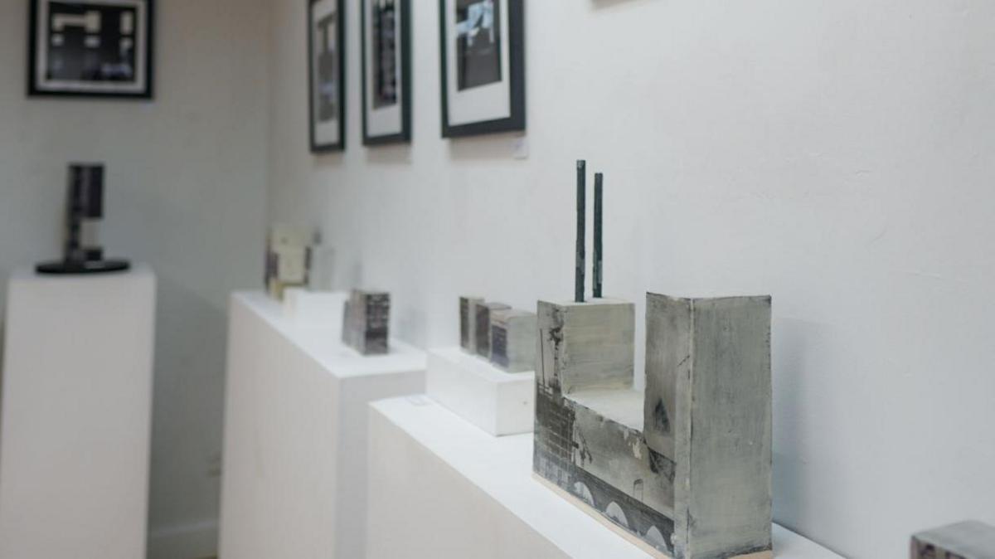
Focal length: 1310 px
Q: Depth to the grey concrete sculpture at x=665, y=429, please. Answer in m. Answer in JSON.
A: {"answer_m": 1.392}
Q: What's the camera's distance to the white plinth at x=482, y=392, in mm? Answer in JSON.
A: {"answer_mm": 1780}
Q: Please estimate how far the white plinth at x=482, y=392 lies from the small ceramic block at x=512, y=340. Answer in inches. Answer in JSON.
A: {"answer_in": 3.3}
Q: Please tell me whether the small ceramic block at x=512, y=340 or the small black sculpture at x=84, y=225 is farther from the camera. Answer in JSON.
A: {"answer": "small black sculpture"}
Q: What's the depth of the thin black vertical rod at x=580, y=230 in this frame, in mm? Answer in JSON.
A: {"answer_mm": 1608}
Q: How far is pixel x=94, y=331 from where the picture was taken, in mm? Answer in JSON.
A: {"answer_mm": 3023}
